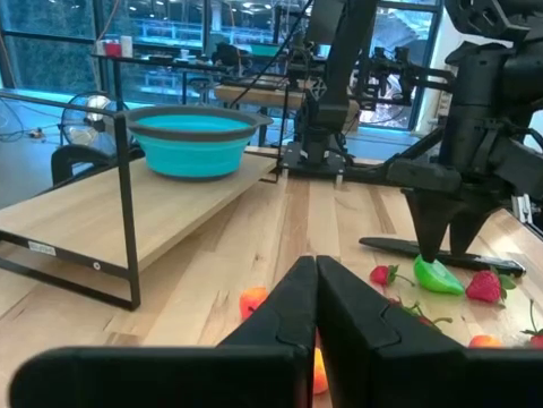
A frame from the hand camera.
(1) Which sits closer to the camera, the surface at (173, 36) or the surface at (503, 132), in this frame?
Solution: surface at (503, 132)
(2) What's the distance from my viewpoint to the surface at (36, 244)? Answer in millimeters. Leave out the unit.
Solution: 368
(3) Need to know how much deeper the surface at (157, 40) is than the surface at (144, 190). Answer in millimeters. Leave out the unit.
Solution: 3205
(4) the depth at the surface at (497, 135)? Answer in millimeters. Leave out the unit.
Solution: 323
